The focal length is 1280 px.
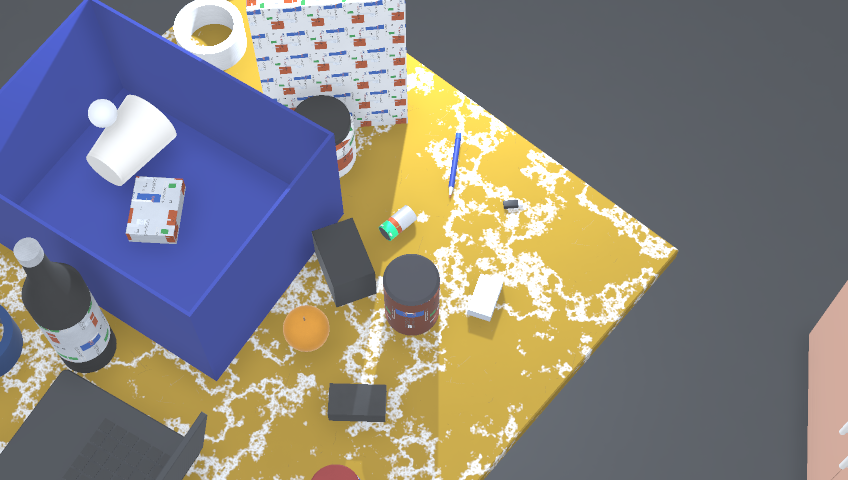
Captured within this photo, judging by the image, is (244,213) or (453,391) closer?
(453,391)

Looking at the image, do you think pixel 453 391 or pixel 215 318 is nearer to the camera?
pixel 215 318

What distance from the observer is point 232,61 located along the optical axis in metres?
1.93

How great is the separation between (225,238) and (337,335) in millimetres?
217

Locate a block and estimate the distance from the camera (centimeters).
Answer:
(357, 402), 167.3 centimeters

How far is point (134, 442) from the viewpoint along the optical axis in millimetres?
1663

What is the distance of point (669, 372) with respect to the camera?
2.59 metres

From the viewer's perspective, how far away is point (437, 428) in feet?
5.53

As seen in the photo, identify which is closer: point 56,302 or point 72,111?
point 56,302

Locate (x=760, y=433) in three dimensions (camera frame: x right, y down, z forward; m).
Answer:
(0.664, 0.382, 2.536)

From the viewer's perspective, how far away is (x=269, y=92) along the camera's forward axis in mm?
1785

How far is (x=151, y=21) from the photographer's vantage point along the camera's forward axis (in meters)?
2.98

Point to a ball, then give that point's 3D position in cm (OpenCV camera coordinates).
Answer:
(102, 113), at (-44.3, -17.4, 176.9)

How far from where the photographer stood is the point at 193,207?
1.83 m

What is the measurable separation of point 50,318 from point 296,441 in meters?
0.35

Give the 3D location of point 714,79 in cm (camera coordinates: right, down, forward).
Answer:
(65.7, -36.3, 290.5)

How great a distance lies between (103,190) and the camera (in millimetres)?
1839

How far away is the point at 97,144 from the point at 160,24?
4.095 ft

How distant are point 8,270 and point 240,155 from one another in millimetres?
361
